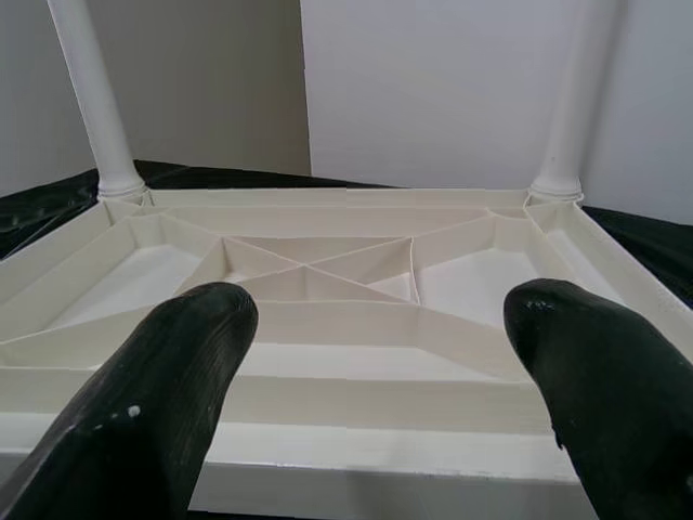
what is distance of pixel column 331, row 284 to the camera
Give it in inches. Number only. 11.7
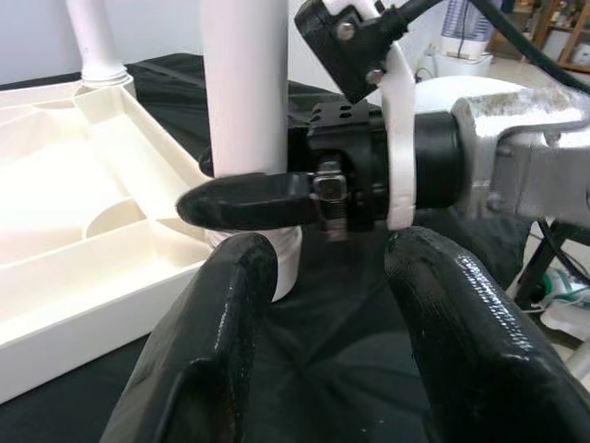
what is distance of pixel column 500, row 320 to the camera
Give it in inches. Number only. 2.4
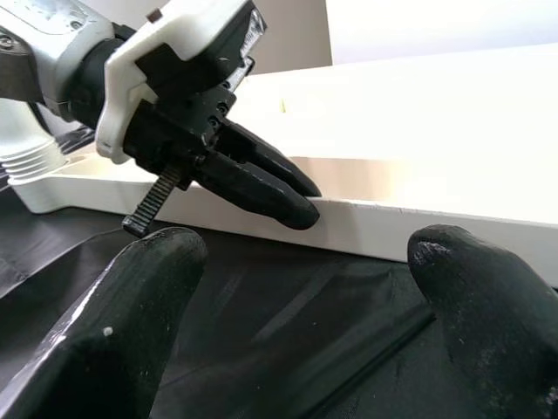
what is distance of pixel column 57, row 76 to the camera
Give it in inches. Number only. 6.2
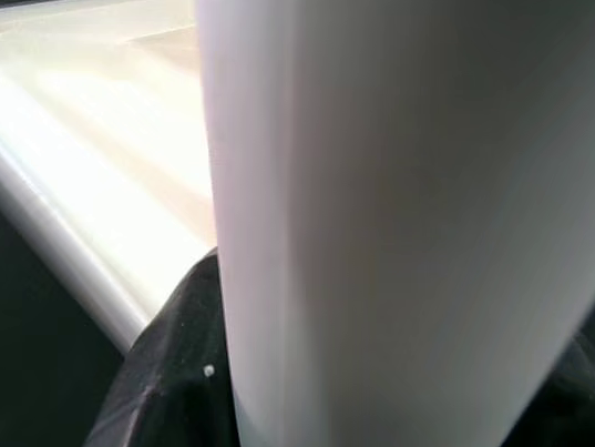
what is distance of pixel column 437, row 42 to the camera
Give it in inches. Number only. 1.6
